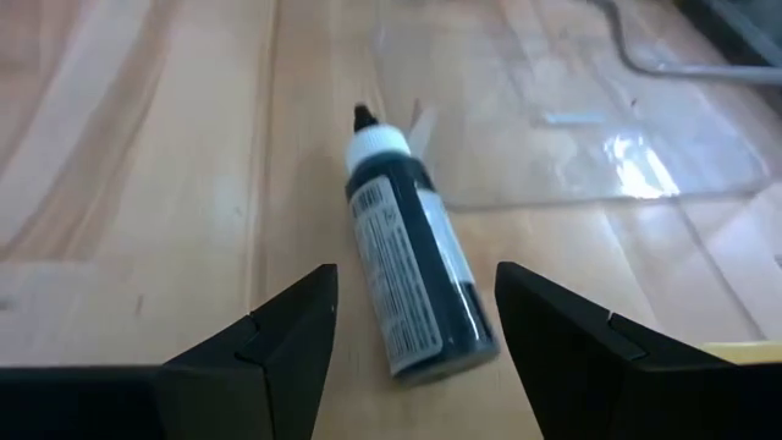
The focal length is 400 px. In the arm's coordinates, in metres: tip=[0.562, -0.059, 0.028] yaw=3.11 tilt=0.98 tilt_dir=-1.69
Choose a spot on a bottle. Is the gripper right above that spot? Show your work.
Bottle: pixel (403, 275)
Spot straight below the gripper: (422, 298)
Error right in the image ≈ -0.004 m
Error up in the image ≈ 0.009 m
Image right, in the arm's axes = (cos(yaw), sin(yaw)) = (cos(3.11), sin(3.11)) = (-1.000, 0.032)
Image up, in the arm's axes = (-sin(yaw), cos(yaw)) = (-0.032, -1.000)
Move = error right × image right + error up × image up = -0.004 × (-1.000, 0.032) + 0.009 × (-0.032, -1.000) = (0.004, -0.009) m
New position = tip + move = (0.562, -0.059) + (0.004, -0.009) = (0.566, -0.068) m
Distance to move = √(0.004² + (-0.009)²) = 0.010 m
Lined up (within 0.02 m)? 0.010 < 0.02, so yes
